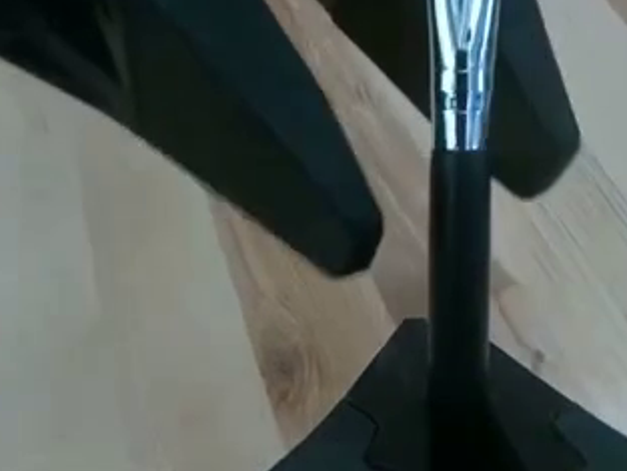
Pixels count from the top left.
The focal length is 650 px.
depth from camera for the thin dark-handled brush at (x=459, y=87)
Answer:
about 7.2 centimetres
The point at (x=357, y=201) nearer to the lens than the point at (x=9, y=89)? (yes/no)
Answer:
yes
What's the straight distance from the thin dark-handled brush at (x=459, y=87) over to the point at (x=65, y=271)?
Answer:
about 19.5 centimetres
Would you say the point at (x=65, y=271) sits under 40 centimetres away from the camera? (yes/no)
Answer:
yes
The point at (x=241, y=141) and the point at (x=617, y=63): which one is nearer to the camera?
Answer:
the point at (x=241, y=141)
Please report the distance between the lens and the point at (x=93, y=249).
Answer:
about 23.7 centimetres
